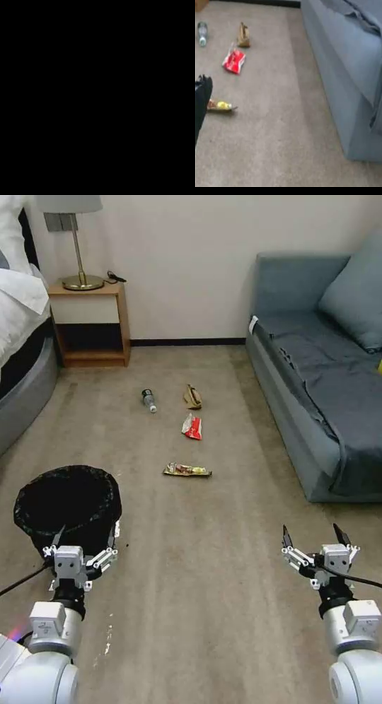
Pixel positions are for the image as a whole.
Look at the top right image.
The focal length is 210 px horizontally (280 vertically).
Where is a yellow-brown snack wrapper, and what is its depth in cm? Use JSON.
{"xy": [219, 105], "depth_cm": 76.1}
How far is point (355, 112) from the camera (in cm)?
58.9
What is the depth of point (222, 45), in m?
1.193
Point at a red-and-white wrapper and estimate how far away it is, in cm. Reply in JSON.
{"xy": [234, 60], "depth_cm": 102.3}
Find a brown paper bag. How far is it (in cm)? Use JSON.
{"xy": [243, 35], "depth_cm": 121.6}
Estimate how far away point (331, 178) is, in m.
0.594
